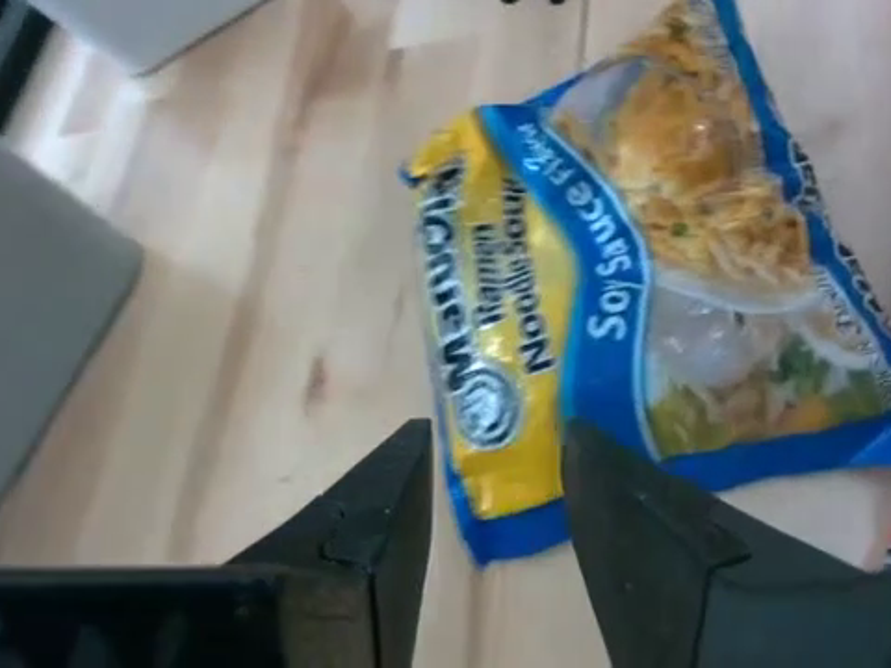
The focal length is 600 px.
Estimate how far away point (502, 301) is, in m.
0.163
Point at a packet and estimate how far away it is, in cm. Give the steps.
Pixel: (650, 303)
Opposite edges: (427, 317), (827, 226)
Span in the image = sqrt((827 - 427)**2 + (317 - 226)**2) = 410 px
Actual span ~ 10.5 cm
Distance = focal length * actual span / span in the image = 600 * 10.5 / 410 = 15.4 cm
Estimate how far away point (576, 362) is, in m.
0.148
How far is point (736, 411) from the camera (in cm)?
13.8
